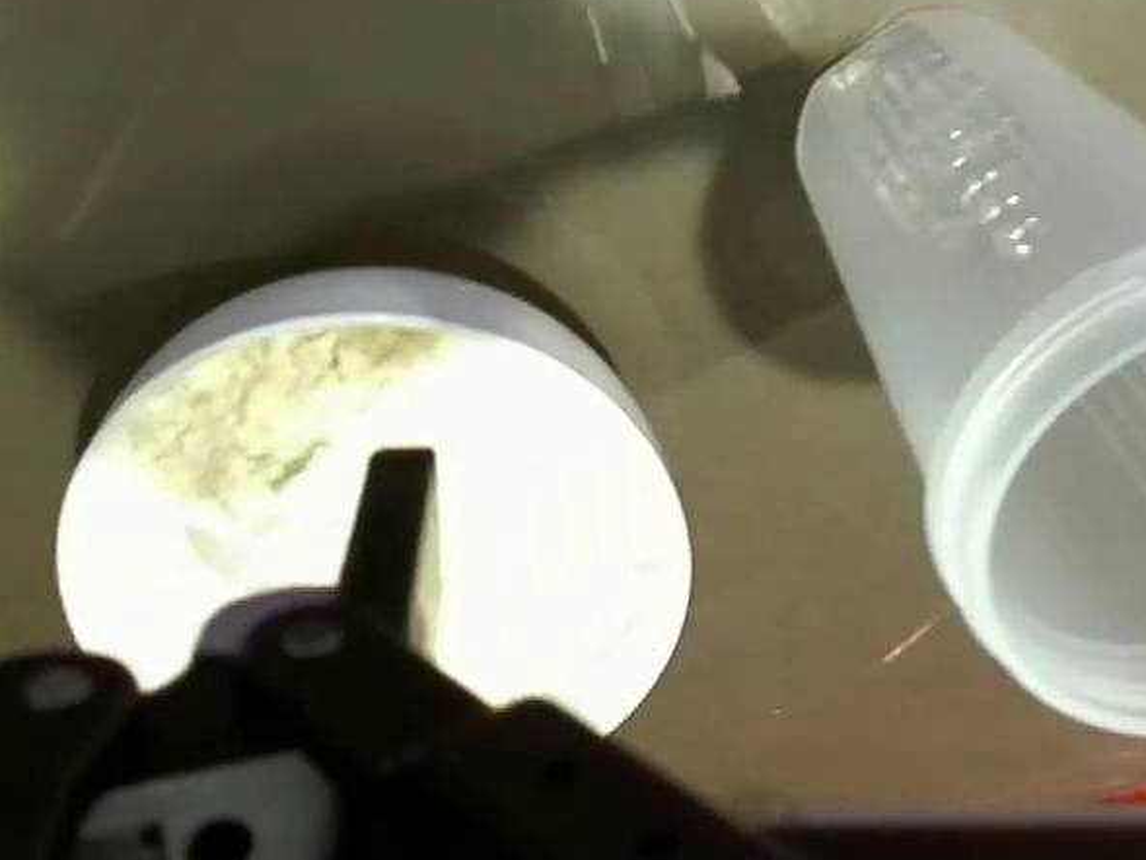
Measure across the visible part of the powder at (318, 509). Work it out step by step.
Real span ≈ 15.8 cm
Edge pixels: (70, 486), (688, 544)
Span in pixels = √((688 - 70)² + (544 - 486)²) = 621 px
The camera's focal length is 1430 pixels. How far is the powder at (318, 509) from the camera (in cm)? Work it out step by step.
Distance from the camera = focal length · real span / span in pixels = 1430 · 15.8 / 621 = 36.4 cm
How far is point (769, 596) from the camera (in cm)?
47.2
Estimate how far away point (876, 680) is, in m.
0.493
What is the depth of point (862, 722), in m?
0.503
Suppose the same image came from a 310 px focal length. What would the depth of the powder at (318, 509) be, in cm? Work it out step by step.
Distance from the camera = focal length · real span / span in pixels = 310 · 15.8 / 621 = 7.9 cm
